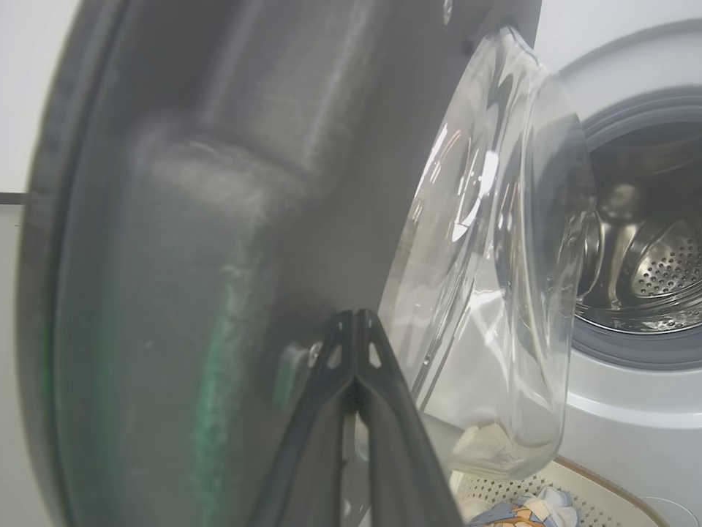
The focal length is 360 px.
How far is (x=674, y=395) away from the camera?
0.44 metres

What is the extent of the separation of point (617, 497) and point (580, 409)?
133 mm

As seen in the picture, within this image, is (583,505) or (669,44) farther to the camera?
(583,505)

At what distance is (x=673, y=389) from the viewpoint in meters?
0.44

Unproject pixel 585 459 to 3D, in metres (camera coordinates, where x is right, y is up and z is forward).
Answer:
(0.355, -0.296, 0.505)

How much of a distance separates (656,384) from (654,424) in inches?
2.17

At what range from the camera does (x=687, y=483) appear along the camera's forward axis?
44.0 centimetres

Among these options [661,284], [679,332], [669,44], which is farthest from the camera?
[661,284]

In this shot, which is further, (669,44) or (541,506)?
(541,506)

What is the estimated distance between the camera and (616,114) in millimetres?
391

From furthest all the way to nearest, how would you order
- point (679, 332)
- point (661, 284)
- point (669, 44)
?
point (661, 284) > point (679, 332) > point (669, 44)

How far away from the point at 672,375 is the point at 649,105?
0.34m

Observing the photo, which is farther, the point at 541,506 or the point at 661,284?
the point at 661,284

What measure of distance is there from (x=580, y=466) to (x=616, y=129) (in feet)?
1.52

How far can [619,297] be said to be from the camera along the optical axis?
0.73 m

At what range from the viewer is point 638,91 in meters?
0.38

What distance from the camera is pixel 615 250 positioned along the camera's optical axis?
2.332 feet

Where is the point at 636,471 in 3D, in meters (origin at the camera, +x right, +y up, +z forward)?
(0.412, -0.299, 0.472)

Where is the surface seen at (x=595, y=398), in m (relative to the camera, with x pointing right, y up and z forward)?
(0.352, -0.195, 0.487)

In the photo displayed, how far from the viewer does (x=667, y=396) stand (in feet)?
1.45

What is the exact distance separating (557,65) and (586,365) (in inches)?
15.40

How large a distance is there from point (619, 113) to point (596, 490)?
1.671ft

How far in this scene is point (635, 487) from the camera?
0.48 m
